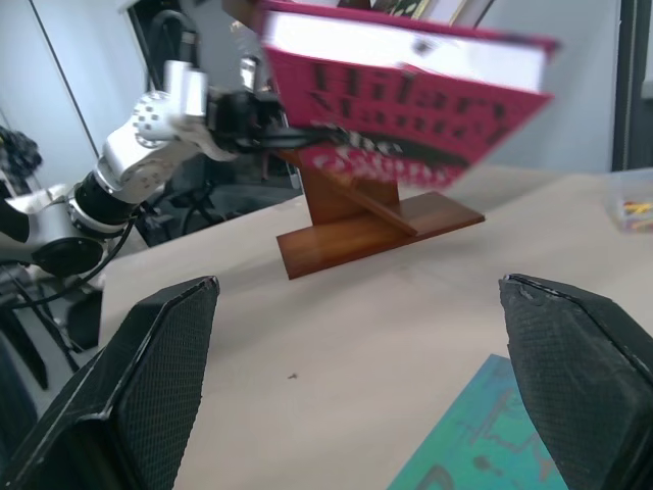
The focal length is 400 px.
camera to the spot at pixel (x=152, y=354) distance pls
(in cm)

roughly 6.6 cm

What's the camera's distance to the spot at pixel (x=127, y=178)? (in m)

roughly 0.391 m

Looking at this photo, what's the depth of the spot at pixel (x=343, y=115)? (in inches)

roughly 12.0 in

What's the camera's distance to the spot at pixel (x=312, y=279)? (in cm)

roughly 52.3 cm

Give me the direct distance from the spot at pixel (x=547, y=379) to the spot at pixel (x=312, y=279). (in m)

roughly 0.450 m

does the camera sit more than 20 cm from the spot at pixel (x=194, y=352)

no

